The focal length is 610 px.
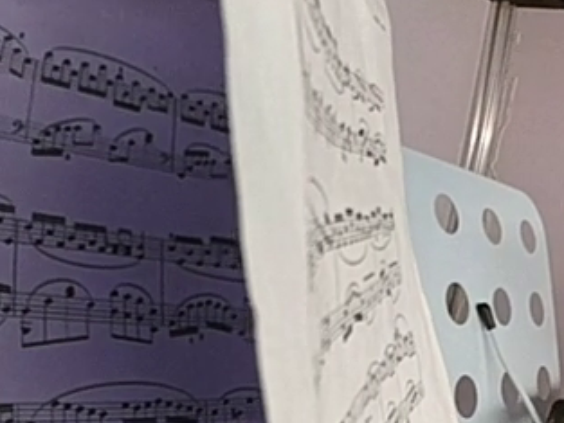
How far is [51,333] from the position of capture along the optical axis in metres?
0.146

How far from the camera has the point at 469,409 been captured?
0.828 feet

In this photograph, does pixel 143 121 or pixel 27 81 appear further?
pixel 143 121

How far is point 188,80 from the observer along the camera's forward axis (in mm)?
198

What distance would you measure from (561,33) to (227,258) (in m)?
0.797

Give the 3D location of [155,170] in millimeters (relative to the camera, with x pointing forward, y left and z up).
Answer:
(181, 38, 13)

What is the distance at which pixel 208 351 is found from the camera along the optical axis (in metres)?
0.176

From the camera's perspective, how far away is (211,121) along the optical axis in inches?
7.89

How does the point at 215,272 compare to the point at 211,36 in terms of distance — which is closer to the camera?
the point at 215,272

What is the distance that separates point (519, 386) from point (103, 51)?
0.248m

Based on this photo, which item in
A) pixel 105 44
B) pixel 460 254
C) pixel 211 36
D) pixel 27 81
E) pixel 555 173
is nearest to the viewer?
pixel 27 81

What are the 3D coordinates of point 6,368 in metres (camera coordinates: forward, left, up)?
(0.135, 0.068, -0.037)

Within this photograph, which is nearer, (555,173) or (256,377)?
(256,377)

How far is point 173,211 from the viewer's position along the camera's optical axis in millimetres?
182

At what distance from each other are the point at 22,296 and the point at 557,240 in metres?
0.790

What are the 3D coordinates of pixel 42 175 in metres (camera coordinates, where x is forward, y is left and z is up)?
(0.156, 0.065, 0.011)

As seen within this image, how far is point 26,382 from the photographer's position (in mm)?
137

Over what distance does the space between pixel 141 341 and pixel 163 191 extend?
0.150 feet

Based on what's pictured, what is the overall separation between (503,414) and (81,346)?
0.690 feet

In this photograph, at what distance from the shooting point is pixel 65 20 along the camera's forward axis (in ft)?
0.564

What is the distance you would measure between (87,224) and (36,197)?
0.016 metres

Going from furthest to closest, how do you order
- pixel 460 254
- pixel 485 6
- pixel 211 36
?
1. pixel 485 6
2. pixel 460 254
3. pixel 211 36

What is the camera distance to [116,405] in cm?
15.1
